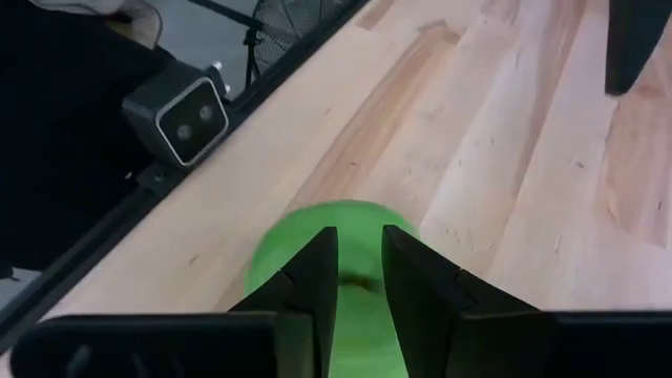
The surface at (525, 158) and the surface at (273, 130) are 17.7 cm apart.
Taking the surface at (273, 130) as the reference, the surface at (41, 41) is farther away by 20.1 cm.
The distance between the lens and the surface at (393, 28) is 31.1 cm.
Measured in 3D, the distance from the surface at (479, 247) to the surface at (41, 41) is 57.2 cm.
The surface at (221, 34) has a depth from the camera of 163.6 cm.
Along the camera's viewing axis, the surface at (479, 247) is 19.9 cm out.
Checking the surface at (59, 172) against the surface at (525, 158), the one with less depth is the surface at (525, 158).
